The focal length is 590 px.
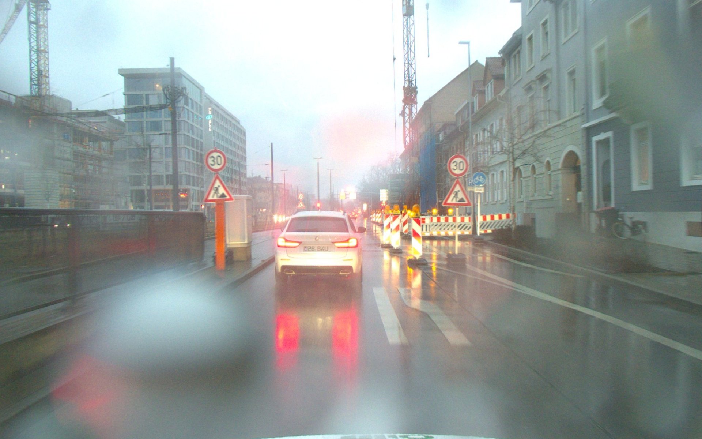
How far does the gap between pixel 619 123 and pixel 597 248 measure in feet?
25.3

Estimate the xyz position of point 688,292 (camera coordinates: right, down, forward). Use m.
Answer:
(6.09, 1.33, 10.83)

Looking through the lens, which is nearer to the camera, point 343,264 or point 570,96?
point 343,264

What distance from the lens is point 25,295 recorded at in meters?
5.24

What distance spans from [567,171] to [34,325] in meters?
27.3

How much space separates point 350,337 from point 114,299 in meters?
5.13

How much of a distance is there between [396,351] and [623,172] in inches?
484

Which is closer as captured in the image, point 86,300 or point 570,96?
point 86,300

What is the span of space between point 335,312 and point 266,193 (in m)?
5.80

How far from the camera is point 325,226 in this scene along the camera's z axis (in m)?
11.2

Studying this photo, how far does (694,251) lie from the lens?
17.7m

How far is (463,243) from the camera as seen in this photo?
29829mm

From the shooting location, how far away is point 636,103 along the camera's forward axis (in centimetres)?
2060

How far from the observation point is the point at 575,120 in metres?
27.7

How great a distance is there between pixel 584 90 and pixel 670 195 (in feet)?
28.3

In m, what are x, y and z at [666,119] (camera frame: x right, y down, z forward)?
(10.30, -3.07, 19.64)

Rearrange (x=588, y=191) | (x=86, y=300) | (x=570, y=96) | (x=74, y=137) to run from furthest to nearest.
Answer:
(x=74, y=137) → (x=570, y=96) → (x=588, y=191) → (x=86, y=300)

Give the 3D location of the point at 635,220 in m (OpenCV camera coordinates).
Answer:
(9.95, 0.15, 21.05)

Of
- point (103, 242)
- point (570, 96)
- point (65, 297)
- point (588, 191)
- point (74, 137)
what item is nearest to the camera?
point (65, 297)

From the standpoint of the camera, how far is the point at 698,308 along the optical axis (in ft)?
31.6

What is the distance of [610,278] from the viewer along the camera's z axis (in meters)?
13.3

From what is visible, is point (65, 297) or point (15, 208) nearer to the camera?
point (15, 208)

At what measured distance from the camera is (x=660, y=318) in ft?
29.0
